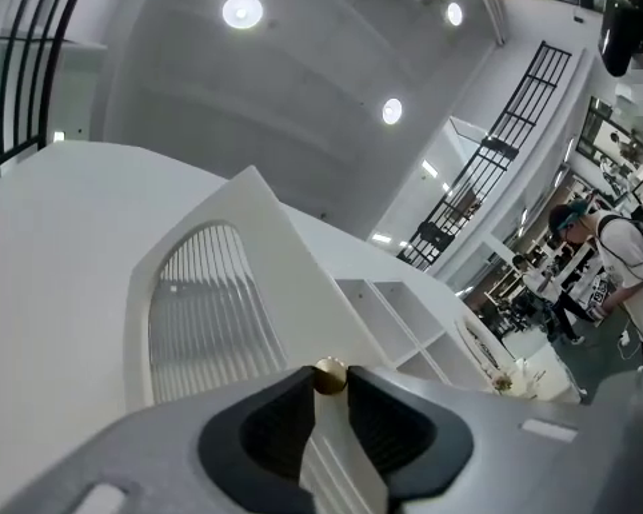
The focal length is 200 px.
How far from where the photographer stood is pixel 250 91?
3.176 metres

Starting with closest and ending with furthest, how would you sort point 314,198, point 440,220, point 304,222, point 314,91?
1. point 304,222
2. point 314,91
3. point 440,220
4. point 314,198

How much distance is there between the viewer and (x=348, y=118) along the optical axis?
4.200 metres

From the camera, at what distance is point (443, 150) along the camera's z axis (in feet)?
16.473

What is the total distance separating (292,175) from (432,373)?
495.8 cm

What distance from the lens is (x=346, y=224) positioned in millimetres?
6269

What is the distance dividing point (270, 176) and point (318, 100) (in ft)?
6.501

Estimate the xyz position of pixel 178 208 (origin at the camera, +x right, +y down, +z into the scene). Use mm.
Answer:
(-752, -260, 934)

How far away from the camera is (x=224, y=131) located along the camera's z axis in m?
3.471

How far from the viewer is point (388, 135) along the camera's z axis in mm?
4725

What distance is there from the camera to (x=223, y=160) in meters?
3.813

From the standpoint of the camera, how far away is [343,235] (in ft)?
6.264

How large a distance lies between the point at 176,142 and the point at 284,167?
92.37 inches

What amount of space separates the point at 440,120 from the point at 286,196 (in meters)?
4.726

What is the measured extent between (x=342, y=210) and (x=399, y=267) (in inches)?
171.64

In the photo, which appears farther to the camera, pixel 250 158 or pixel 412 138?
pixel 412 138

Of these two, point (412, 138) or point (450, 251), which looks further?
point (412, 138)

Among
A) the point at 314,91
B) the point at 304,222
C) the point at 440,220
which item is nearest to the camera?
the point at 304,222

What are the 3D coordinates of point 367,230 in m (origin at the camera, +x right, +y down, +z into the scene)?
(1.467, -0.866, 6.332)

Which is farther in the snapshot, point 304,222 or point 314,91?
point 314,91

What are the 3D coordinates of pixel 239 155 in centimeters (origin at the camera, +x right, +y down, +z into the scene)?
(-173.2, -215.1, 390.9)

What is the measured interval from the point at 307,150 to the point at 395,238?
12.482 ft

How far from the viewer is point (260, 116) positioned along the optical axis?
3.591 m
